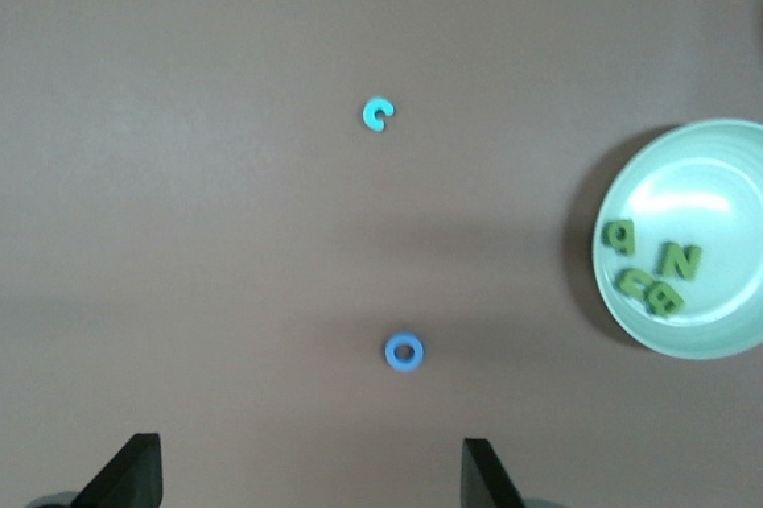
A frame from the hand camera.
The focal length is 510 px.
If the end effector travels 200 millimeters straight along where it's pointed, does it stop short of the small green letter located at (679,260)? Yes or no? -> yes
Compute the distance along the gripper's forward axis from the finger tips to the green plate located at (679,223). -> 280 millimeters
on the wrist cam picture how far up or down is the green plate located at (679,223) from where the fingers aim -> up: 77 millimeters
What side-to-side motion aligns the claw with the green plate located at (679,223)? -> right: 297 millimeters
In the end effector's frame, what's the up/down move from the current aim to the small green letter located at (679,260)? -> up: 46 millimeters
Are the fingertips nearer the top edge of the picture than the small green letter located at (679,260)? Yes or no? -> no
